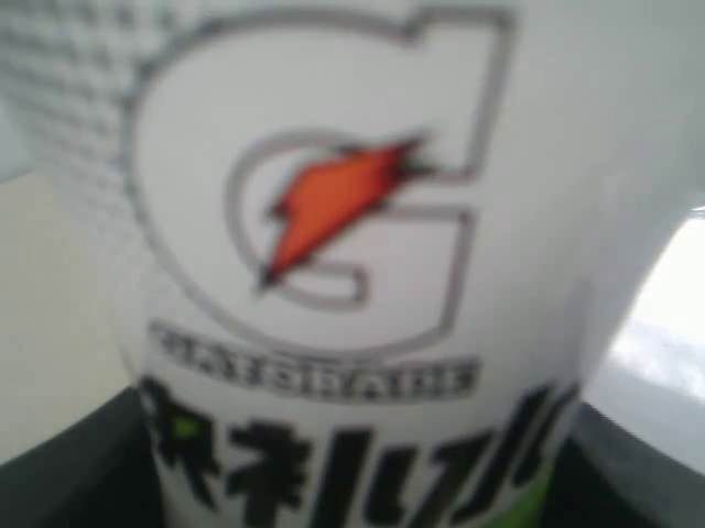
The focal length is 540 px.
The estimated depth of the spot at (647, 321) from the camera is 20.6 cm.
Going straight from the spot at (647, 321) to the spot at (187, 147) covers 20.7 cm.
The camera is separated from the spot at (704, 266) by 23.6 cm.
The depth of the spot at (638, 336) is 20.0 cm.
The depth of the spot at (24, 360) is 19.4 cm.
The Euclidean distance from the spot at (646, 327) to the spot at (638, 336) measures 0.7 cm.
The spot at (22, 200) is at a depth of 29.4 cm.
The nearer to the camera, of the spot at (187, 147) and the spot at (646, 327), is the spot at (187, 147).
